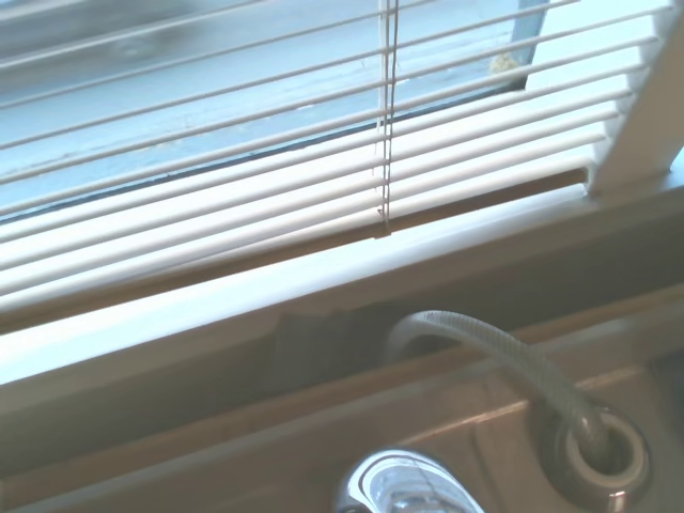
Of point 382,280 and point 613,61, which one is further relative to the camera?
point 382,280

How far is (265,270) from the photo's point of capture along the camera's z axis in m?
0.435

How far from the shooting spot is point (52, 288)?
1.193 feet

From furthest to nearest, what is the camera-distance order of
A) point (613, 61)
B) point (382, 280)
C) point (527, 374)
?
point (382, 280)
point (613, 61)
point (527, 374)

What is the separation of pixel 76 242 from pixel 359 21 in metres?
0.189

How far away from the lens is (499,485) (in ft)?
0.941

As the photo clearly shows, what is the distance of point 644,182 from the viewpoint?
1.473ft

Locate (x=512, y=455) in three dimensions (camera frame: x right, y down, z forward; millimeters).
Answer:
(73, 89, 293)

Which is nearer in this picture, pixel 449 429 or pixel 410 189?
pixel 449 429

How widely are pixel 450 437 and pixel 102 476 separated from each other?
0.165 metres

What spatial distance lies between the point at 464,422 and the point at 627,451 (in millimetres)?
71

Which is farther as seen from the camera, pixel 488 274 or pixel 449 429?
pixel 488 274

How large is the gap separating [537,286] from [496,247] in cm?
7.3

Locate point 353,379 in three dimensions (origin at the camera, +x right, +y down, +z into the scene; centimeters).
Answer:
(0.1, 6.2, 33.3)

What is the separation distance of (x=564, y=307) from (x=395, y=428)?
0.277 meters

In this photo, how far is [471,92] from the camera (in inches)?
13.72

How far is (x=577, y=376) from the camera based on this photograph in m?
0.309

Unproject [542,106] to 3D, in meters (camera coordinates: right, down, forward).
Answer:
(0.109, -0.088, 0.368)

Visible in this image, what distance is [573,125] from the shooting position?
15.02 inches

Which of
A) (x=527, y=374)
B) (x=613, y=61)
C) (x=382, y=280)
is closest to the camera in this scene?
(x=527, y=374)

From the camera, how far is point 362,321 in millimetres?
464

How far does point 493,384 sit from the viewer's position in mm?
308

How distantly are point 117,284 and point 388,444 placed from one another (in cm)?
18.7
